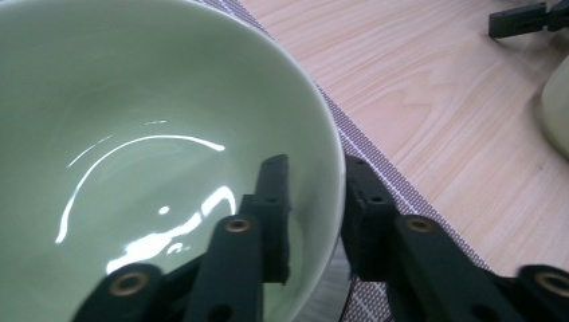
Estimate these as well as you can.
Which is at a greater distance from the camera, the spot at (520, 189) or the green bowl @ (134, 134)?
The spot at (520, 189), by depth.
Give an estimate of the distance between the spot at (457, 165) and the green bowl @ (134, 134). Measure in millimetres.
About 203 millimetres.
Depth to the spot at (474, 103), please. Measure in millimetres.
It's about 231 millimetres away.
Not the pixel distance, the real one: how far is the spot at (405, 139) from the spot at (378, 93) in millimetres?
Somewhere around 40 millimetres.
